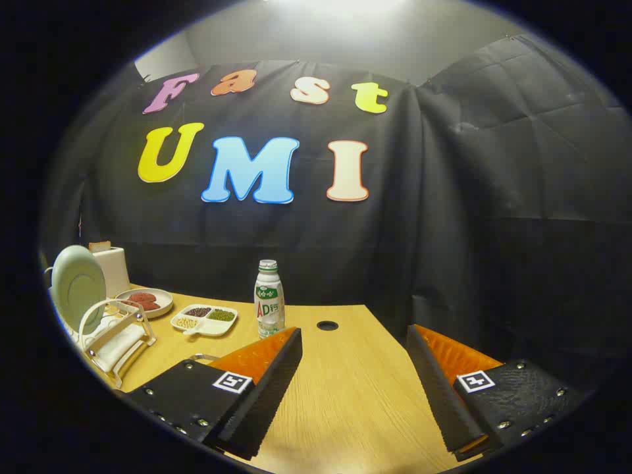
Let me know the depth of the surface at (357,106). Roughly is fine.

roughly 88 cm

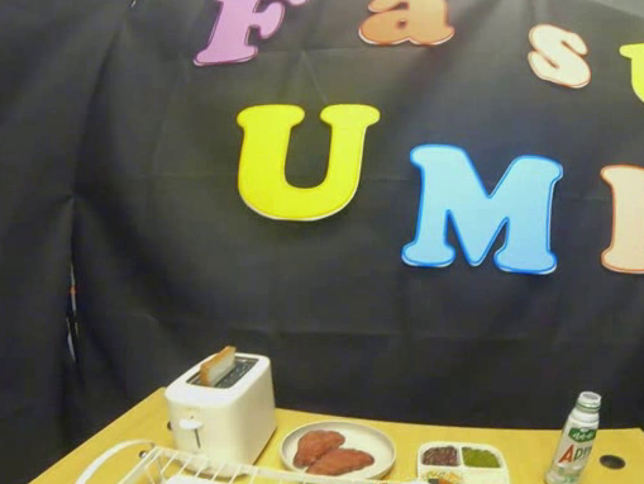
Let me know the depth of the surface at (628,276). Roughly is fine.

roughly 80 cm

